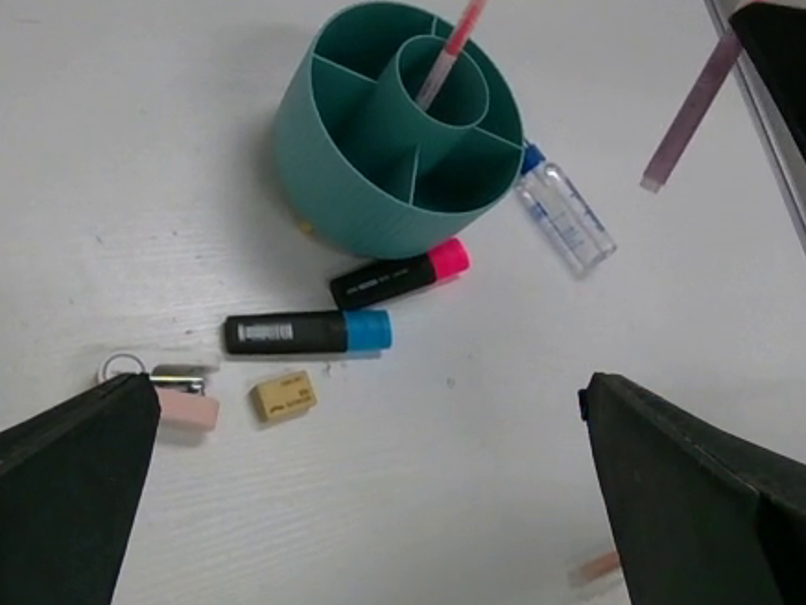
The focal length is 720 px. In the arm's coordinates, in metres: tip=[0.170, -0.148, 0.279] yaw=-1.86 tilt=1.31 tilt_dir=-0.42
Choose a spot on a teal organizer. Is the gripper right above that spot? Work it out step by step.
Teal organizer: at (406, 190)
Where the gripper would land: (157, 522)
Offset right in the picture ≈ 0.103 m
Offset up in the picture ≈ 0.179 m
Picture right, in the arm's axes = (cos(yaw), sin(yaw)) = (cos(-1.86), sin(-1.86)) = (-0.285, -0.958)
Picture up, in the arm's axes = (-sin(yaw), cos(yaw)) = (0.958, -0.285)
Move = offset right * picture right + offset up * picture up = 0.103 * (-0.285, -0.958) + 0.179 * (0.958, -0.285) = (0.142, -0.150) m
Target = tip + move = (0.170, -0.148) + (0.142, -0.150) = (0.312, -0.298) m
Distance to move = sqrt(0.142^2 + (-0.150)^2) = 0.207 m
Lined up (within 0.02 m)? 0.207 >= 0.02, so no
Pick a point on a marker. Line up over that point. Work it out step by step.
Marker: at (382, 281)
Where the gripper would land: (157, 522)
Offset right in the picture ≈ 0.122 m
Offset up in the picture ≈ 0.156 m
Picture right, in the arm's axes = (cos(yaw), sin(yaw)) = (cos(-1.86), sin(-1.86)) = (-0.285, -0.958)
Picture up, in the arm's axes = (-sin(yaw), cos(yaw)) = (0.958, -0.285)
Move = offset right * picture right + offset up * picture up = 0.122 * (-0.285, -0.958) + 0.156 * (0.958, -0.285) = (0.115, -0.161) m
Target = tip + move = (0.170, -0.148) + (0.115, -0.161) = (0.285, -0.309) m
Distance to move = sqrt(0.115^2 + (-0.161)^2) = 0.198 m
Already lined up (within 0.02 m)? 0.198 >= 0.02, so no
